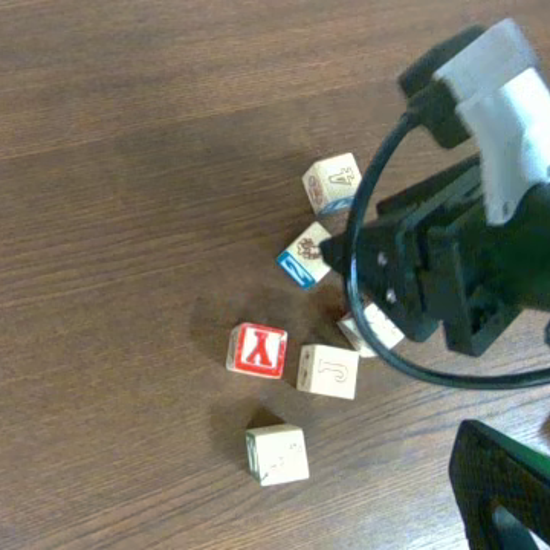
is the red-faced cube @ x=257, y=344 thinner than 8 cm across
Yep.
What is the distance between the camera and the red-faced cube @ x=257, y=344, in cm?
Roughly 31.3 cm.
